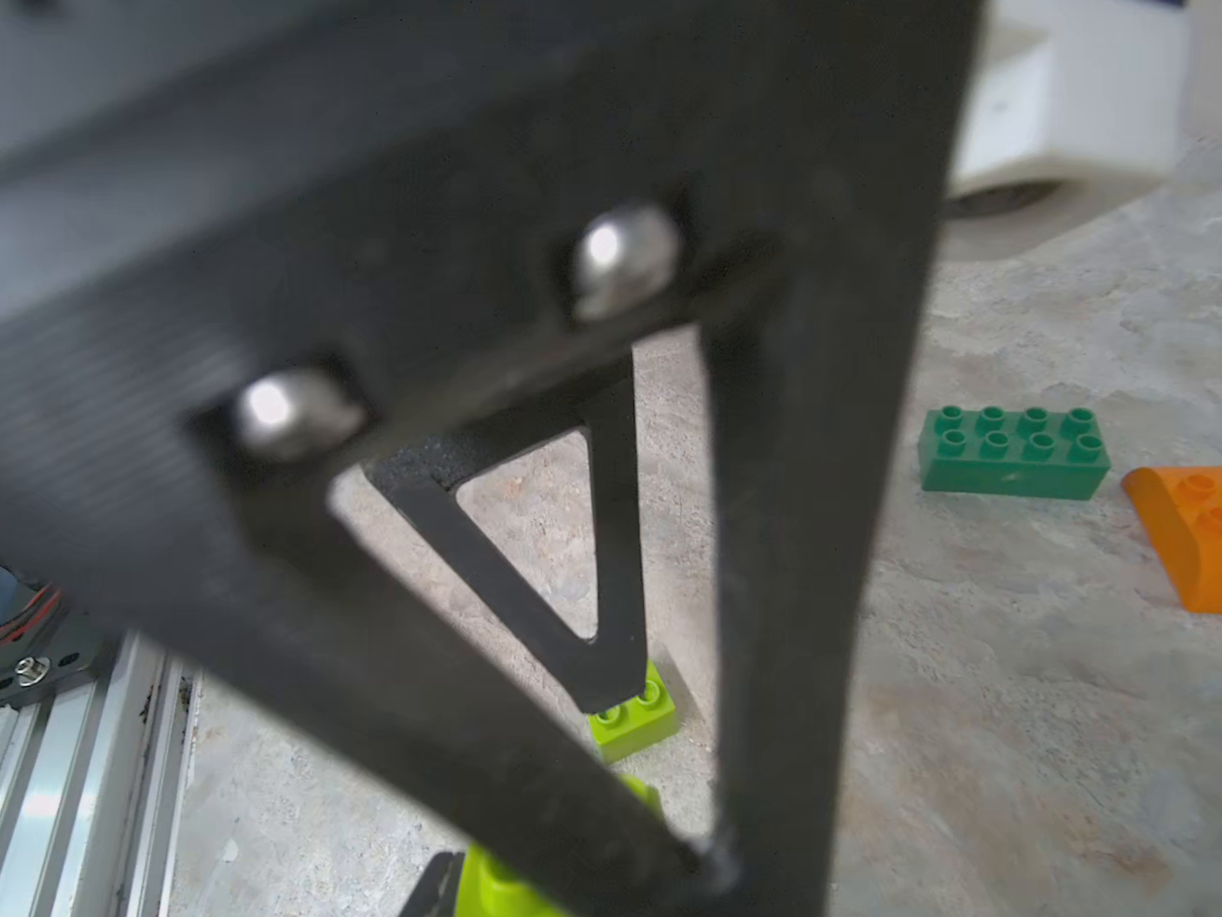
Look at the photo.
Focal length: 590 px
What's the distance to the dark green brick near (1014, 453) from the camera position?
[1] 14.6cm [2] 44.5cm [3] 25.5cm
[3] 25.5cm
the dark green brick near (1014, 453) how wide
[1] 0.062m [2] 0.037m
[2] 0.037m
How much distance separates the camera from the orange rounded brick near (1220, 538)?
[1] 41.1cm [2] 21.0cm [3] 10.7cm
[2] 21.0cm
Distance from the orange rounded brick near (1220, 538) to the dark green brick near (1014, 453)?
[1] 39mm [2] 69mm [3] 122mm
[2] 69mm
